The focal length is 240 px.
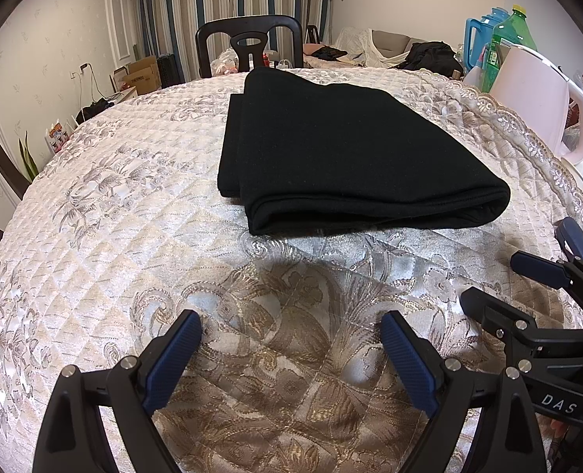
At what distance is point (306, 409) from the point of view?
0.09m

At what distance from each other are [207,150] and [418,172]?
190 mm

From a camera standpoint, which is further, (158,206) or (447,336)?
(158,206)

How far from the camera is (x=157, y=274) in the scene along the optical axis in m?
0.13

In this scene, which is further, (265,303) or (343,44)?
(343,44)

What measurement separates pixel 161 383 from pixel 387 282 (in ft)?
0.40

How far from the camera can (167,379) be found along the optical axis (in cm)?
6.8

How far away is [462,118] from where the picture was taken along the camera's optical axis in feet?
0.91

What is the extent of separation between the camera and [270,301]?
12.1cm

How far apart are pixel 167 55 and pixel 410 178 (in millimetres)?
4096

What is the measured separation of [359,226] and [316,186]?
2.19 inches

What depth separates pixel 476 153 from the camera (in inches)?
9.78

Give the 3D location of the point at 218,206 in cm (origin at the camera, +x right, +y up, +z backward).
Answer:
(-5.3, 2.2, -16.7)

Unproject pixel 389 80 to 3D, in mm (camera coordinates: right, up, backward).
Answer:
(198, 317, -385)

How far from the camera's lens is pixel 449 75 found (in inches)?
33.19

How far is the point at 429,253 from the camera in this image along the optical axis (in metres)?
0.14

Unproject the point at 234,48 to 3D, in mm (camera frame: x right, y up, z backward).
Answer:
(-206, 691, -667)

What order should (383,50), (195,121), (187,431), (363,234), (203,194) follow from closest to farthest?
(187,431) → (363,234) → (203,194) → (195,121) → (383,50)

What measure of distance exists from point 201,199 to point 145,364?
13.1cm

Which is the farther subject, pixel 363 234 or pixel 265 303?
pixel 363 234

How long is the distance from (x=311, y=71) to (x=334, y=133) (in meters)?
0.42

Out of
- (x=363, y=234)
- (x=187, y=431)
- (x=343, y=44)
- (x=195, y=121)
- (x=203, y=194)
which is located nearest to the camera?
(x=187, y=431)

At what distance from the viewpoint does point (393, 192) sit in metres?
0.12
